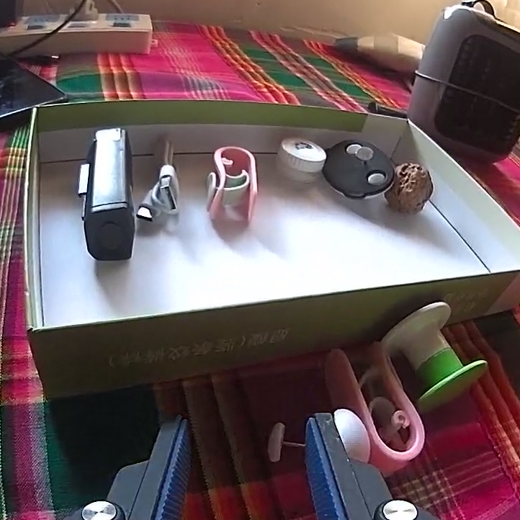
Q: From the camera's view, which side of the pink clip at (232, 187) should I push, left or right, to slide it away from the power strip?
A: left
Q: If the arm picks up objects in order from the left of the image to the right, which does it grab first, the power strip or the pink clip?
A: the power strip
Q: If depth is the z coordinate along the optical axis, pointing away from the lens, is the depth of the power strip lower than that of the pink clip?
A: no
Q: Suppose scene points in front of the lens get negative z values. Which object's z is the maximum of the two, the pink clip or the power strip?
A: the pink clip
